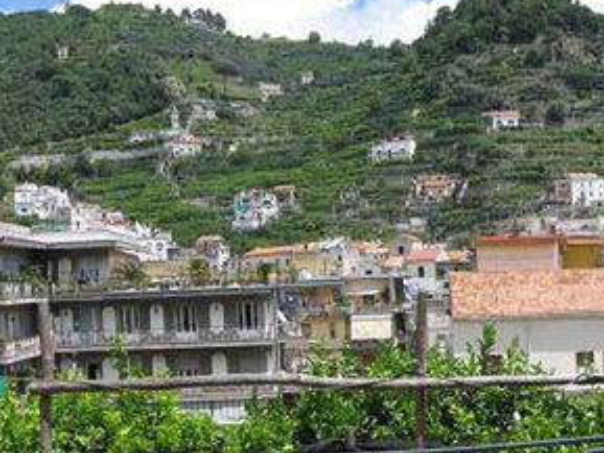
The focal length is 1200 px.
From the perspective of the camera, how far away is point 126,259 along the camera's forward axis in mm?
35366

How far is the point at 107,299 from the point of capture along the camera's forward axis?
31201 millimetres

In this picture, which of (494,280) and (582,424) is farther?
(494,280)

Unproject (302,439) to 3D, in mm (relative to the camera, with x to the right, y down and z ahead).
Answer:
(-3, 1595, 8997)

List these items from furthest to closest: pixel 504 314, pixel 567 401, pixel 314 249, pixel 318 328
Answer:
pixel 314 249, pixel 318 328, pixel 504 314, pixel 567 401

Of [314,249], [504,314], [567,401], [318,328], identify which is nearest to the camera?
[567,401]

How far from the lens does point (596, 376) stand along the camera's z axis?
703 centimetres

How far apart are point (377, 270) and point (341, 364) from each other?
176ft

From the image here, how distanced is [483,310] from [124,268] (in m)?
9.64

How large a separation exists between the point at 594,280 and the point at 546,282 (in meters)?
1.30

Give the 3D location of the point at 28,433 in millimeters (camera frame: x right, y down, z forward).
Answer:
(-2203, 1664, 9619)

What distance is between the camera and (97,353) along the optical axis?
31.2m

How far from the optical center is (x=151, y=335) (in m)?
31.3

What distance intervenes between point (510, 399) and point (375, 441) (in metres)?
1.05

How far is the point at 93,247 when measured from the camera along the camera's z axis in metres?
33.7

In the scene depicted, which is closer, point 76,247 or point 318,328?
point 76,247

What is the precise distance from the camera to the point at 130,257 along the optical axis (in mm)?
36802

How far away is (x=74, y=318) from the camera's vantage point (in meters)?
31.5

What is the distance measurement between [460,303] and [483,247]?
12.7m

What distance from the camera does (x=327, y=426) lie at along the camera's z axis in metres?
8.84

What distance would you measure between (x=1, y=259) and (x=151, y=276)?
4089mm

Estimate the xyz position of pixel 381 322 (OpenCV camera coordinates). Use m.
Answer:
(2.69, 3.27, 40.91)
